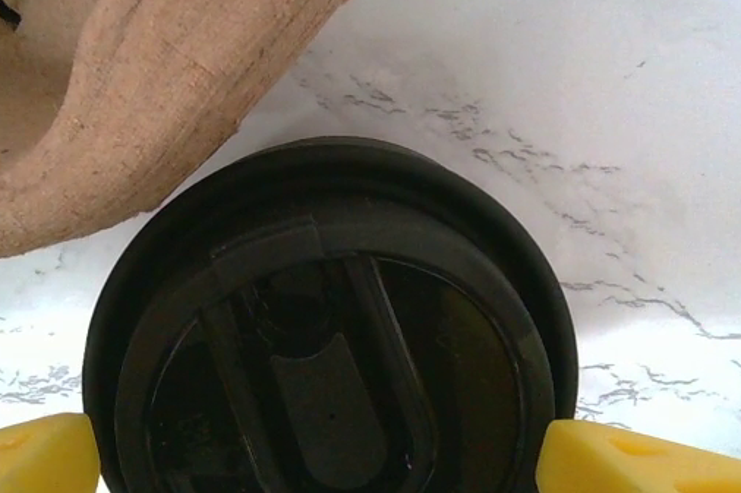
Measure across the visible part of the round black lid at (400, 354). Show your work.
Physical span ≈ 8.5 cm
Opposite edges: (87, 354), (574, 354)
Apparent span = 574 − 87 = 487 px
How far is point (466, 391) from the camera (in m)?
0.09
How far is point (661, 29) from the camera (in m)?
0.14
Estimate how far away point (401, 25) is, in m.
0.14
